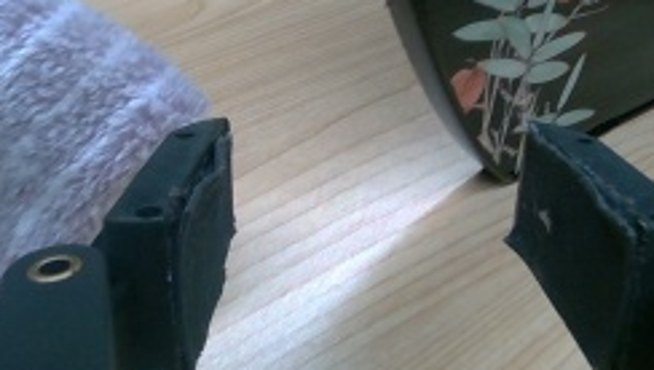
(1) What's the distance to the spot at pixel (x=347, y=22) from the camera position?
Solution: around 25.4 centimeters
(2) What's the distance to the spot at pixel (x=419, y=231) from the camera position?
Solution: around 18.1 centimeters
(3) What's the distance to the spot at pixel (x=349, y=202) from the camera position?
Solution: around 18.7 centimeters
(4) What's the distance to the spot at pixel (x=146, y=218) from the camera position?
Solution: around 7.2 centimeters
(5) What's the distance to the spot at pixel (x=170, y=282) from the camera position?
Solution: around 7.3 centimeters
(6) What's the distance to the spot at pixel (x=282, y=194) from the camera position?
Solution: around 18.8 centimeters
